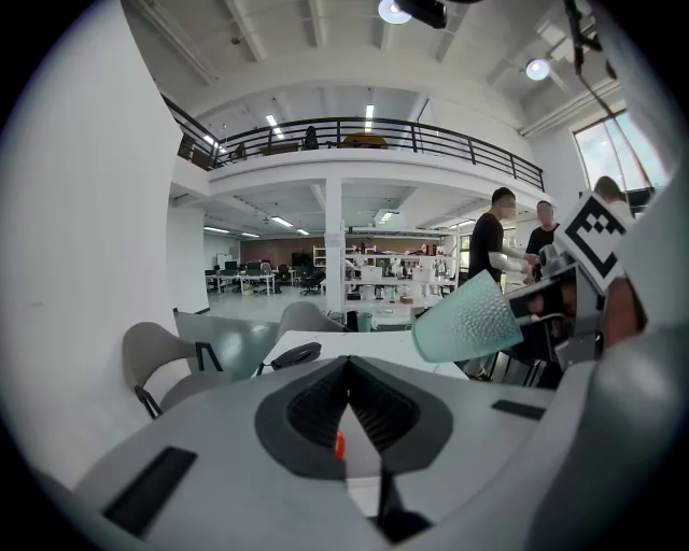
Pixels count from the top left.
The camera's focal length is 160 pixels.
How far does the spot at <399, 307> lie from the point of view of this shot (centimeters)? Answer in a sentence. Relative to the camera, the spot at <399, 307> sits at a depth of 259.5 centimeters.
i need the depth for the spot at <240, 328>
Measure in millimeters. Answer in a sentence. The range from the camera to the spot at <240, 328> is 2542 millimeters.
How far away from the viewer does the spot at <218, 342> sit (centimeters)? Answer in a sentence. From the viewpoint of this photo, the spot at <218, 342> is 198.3 centimeters away.
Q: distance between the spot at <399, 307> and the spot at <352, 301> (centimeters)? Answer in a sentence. As the crow flies, the spot at <399, 307> to the spot at <352, 301> is 83.8 centimeters.
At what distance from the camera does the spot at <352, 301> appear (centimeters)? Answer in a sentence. From the lens, the spot at <352, 301> is about 290.4 centimeters away.
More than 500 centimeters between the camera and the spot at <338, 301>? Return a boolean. False
